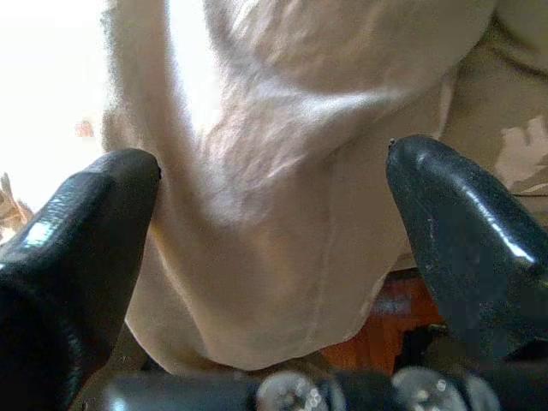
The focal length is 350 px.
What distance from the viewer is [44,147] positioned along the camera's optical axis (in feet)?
0.347

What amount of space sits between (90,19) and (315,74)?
0.203ft

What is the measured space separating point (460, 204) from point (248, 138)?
0.055 m

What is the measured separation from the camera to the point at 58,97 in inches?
3.98

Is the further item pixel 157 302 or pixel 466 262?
pixel 157 302

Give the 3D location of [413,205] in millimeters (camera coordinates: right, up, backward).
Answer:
(35, -1, -85)

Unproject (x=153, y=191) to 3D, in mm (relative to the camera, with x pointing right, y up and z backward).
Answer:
(-31, 3, -90)

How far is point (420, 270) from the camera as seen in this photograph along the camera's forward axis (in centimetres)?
8.6

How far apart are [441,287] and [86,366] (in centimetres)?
7.4

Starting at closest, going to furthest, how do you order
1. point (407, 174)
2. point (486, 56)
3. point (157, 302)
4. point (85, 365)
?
point (85, 365)
point (407, 174)
point (157, 302)
point (486, 56)

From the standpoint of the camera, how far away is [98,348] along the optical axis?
0.067 m

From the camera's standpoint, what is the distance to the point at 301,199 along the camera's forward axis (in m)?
0.106

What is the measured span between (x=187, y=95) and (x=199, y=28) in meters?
0.018

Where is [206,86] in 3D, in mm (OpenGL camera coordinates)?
(-18, 32, -95)

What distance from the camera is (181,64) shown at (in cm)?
9.5

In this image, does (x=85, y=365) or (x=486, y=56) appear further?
(x=486, y=56)

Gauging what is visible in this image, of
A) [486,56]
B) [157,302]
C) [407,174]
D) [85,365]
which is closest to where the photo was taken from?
[85,365]

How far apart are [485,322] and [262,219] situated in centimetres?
6.2

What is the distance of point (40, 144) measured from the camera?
4.18 inches

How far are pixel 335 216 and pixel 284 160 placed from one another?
0.032 m

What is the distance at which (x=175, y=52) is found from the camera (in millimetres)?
94

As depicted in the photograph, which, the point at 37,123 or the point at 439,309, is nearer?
the point at 439,309

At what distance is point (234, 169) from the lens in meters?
0.098
